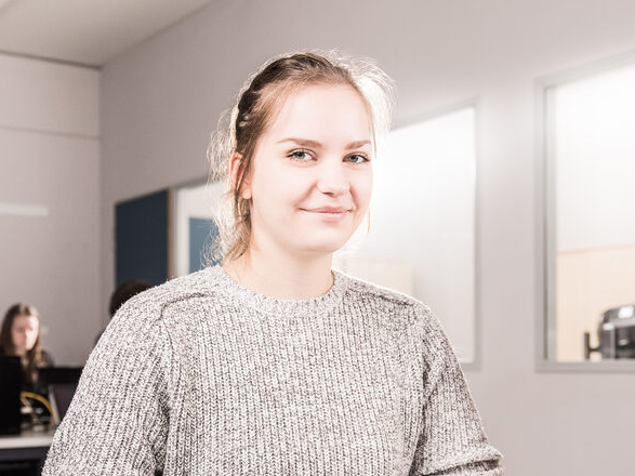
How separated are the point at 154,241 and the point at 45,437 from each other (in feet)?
8.60

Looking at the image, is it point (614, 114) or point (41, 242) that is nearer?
point (614, 114)

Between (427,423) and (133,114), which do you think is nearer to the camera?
(427,423)

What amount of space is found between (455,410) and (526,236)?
2.73 meters

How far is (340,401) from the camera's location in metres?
1.15

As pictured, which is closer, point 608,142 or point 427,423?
point 427,423

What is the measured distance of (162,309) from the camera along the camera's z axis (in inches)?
44.7

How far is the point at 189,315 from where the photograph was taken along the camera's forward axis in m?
1.15

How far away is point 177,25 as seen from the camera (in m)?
6.19

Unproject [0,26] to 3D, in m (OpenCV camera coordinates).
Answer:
(-1.88, -1.25, 6.09)

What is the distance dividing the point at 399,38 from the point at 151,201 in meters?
2.32

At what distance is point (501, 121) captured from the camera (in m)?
4.03

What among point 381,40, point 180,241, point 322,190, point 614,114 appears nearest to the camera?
point 322,190

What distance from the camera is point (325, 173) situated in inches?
45.4

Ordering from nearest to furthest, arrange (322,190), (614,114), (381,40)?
(322,190), (614,114), (381,40)

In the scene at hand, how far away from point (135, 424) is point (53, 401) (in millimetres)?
3084

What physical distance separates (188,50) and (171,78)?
0.24m

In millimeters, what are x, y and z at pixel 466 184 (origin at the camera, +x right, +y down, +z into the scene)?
(604, -218, 4306)

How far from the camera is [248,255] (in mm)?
1253

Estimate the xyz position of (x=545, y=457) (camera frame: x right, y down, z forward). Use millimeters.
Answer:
(807, 778, 3774)

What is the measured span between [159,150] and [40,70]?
1.16m

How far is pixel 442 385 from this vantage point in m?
1.24

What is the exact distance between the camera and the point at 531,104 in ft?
12.8
